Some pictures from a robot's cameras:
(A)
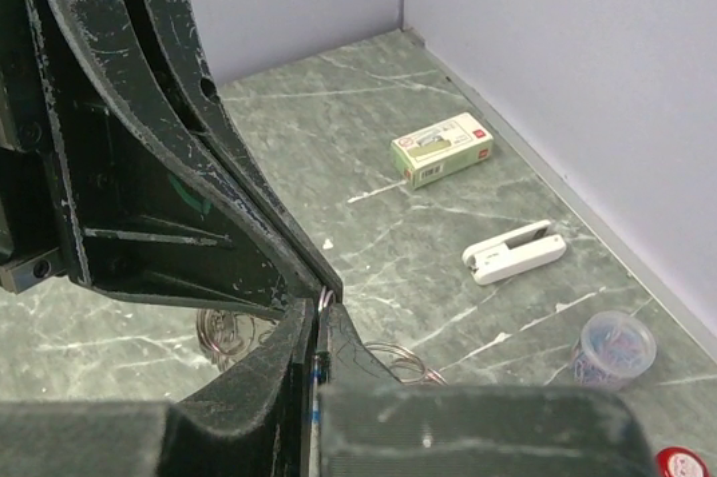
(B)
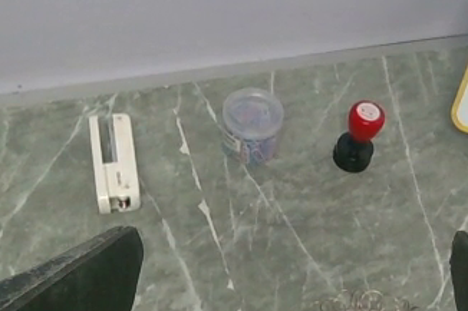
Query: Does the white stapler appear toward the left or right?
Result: left
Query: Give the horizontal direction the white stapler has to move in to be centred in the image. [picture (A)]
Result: left
